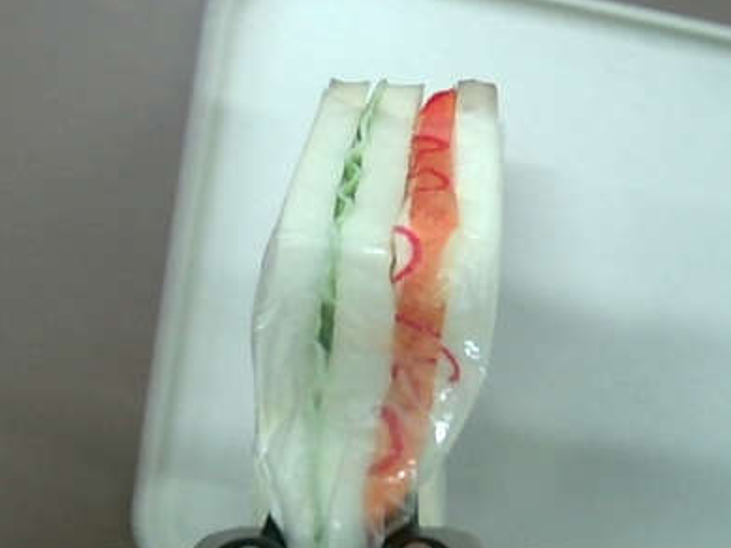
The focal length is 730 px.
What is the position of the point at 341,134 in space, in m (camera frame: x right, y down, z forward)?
(-0.005, -0.032, 0.169)

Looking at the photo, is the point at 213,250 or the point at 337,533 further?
the point at 213,250

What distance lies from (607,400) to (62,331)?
22.9 cm

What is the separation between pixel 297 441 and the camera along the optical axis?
0.433 feet

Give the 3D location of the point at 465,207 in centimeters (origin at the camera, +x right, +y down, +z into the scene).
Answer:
(2.1, -1.4, 14.8)

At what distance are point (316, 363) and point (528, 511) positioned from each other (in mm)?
209

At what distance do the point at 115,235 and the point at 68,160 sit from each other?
0.035 meters

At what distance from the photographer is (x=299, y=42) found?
0.931 feet

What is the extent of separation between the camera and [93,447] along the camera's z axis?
0.319 metres

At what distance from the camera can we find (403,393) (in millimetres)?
134

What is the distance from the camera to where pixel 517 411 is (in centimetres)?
30.3

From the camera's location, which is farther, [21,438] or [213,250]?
[21,438]

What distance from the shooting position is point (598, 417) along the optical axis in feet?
0.988

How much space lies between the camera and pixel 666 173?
284 millimetres

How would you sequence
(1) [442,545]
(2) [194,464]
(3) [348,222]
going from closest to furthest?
(1) [442,545] → (3) [348,222] → (2) [194,464]

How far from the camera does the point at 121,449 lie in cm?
31.8

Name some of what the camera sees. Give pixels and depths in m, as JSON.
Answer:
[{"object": "tray", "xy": [707, 293], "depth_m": 0.291}, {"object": "sandwich", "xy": [386, 308], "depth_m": 0.138}]

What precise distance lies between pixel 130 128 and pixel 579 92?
179 millimetres
